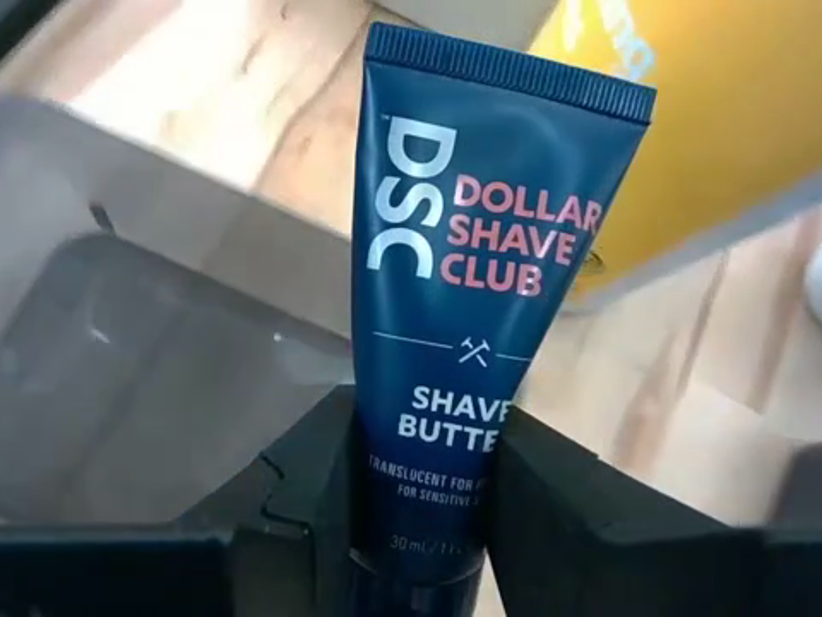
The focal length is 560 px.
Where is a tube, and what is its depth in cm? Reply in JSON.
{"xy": [502, 131], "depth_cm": 7.5}
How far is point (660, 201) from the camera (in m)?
0.168
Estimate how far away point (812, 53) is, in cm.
11.2
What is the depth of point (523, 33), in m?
0.273
